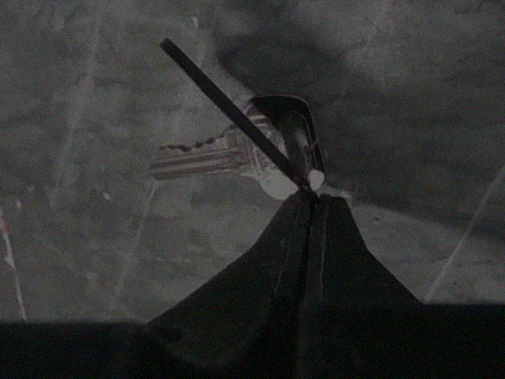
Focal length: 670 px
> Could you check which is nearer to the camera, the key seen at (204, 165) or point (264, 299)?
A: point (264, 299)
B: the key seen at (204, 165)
A
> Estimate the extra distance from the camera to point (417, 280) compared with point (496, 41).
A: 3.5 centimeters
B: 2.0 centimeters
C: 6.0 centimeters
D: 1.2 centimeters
A
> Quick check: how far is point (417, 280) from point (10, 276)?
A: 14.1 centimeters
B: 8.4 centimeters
A
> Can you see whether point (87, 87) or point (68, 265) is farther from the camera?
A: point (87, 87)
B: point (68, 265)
B
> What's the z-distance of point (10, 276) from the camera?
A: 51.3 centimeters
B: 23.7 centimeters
B
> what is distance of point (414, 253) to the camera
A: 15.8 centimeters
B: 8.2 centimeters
A
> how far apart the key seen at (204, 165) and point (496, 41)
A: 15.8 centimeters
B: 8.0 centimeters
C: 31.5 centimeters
B
